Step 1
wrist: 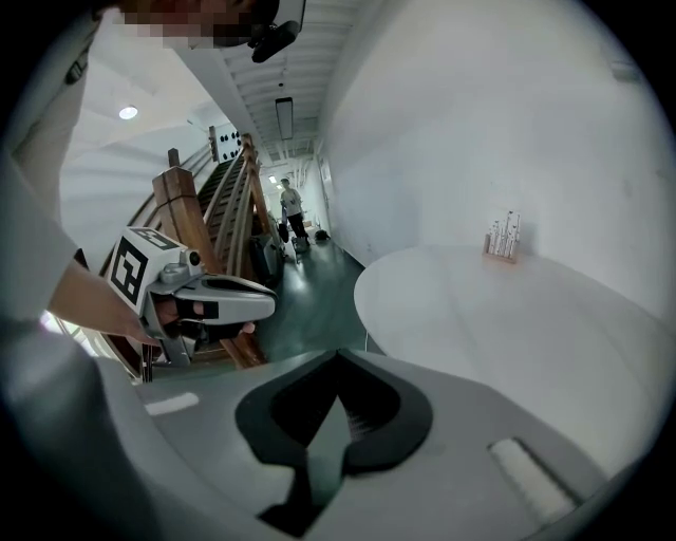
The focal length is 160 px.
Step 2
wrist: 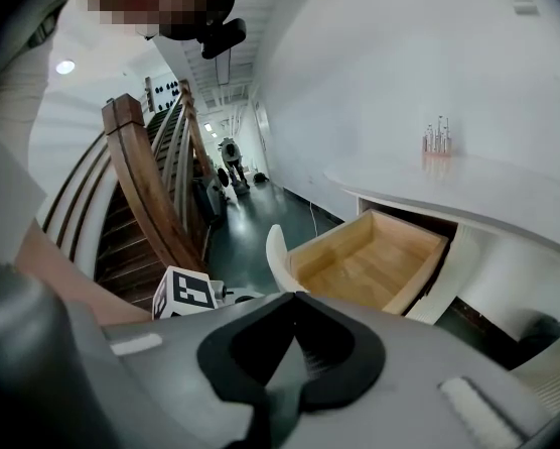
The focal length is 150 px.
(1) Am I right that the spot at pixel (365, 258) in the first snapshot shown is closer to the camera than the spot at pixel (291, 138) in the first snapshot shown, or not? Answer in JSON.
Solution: {"estimate": true}
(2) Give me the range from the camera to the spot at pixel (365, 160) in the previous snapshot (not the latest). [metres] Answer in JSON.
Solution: {"estimate_m": 1.29}
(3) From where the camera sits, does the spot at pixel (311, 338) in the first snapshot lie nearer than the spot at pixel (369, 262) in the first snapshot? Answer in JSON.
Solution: {"estimate": true}
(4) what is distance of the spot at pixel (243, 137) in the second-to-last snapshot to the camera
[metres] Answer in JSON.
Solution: {"estimate_m": 1.85}
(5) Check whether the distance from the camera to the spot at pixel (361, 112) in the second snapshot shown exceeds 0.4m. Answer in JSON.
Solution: {"estimate": true}
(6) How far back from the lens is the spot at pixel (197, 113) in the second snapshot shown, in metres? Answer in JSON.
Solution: {"estimate_m": 3.29}
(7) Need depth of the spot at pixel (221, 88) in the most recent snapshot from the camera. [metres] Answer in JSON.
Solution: {"estimate_m": 2.51}
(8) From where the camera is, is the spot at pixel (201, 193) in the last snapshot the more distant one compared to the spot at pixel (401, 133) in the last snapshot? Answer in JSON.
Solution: {"estimate": true}
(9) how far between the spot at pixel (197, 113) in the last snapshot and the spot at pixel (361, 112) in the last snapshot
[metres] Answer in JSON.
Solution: {"estimate_m": 4.40}
